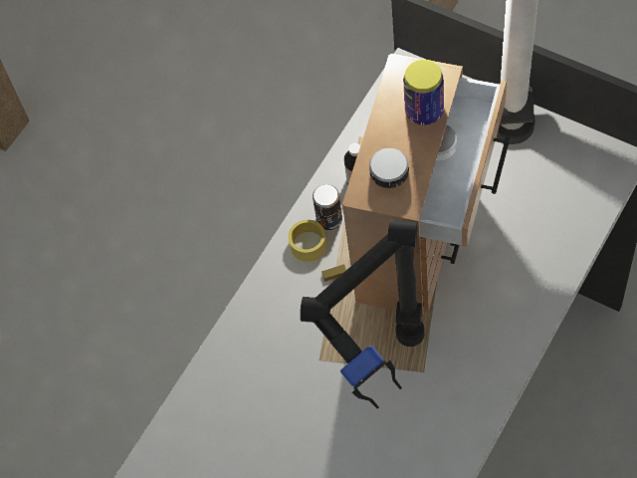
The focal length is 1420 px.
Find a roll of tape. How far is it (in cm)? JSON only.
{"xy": [304, 228], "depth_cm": 354.6}
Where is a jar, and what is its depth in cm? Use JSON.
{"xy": [423, 92], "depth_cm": 301.7}
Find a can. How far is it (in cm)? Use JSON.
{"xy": [388, 167], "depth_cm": 304.2}
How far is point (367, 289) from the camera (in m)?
3.38
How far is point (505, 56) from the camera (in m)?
3.33
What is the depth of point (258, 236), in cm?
461.8
